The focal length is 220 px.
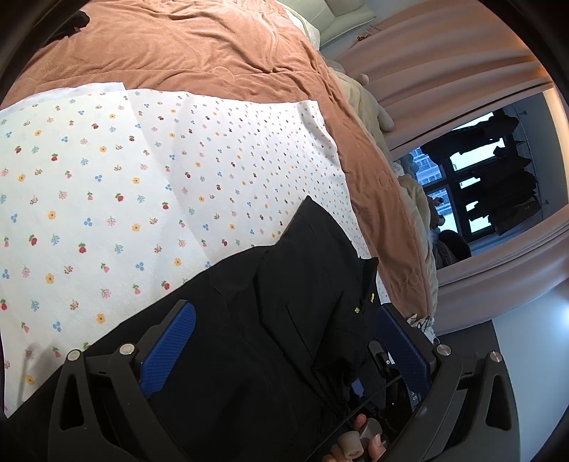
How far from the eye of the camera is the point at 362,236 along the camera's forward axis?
61.4 cm

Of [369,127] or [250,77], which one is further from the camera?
[369,127]

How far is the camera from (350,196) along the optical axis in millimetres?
583

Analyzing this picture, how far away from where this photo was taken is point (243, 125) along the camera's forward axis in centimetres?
32.5

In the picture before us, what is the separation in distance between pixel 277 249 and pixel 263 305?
0.070m

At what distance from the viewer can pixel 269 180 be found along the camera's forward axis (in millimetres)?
332

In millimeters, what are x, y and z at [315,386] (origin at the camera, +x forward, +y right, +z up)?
(233, 41, -185)

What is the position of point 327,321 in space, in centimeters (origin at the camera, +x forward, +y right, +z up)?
(29.0, 6.3, -11.2)

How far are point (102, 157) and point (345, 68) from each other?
1.495 m

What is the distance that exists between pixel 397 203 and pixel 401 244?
0.137 meters

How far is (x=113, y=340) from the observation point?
0.095m

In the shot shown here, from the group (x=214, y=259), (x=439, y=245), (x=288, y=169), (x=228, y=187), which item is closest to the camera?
(x=214, y=259)

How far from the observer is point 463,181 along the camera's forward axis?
164.9 centimetres

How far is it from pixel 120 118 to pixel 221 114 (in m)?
0.171

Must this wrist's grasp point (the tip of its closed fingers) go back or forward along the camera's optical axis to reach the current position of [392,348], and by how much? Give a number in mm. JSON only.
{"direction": "back", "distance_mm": 44}

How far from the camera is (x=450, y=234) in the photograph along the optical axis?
163.9cm

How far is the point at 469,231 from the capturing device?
5.887 ft

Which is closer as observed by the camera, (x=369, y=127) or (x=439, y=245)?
(x=369, y=127)

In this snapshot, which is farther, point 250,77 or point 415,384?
point 250,77

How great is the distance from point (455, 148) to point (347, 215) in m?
1.614

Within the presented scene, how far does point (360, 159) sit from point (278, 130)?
28.0cm

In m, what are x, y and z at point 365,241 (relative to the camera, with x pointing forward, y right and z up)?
(0.623, 0.247, 0.000)

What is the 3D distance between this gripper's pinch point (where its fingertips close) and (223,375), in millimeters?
86

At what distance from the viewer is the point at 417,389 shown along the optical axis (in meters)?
0.059

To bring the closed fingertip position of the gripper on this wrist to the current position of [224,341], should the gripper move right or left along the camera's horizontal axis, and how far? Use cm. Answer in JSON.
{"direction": "left", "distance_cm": 4.7}

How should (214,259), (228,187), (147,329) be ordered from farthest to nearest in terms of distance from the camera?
(228,187)
(214,259)
(147,329)

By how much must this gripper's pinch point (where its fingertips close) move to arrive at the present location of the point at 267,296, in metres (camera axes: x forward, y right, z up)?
(0.094, -0.015, -0.023)
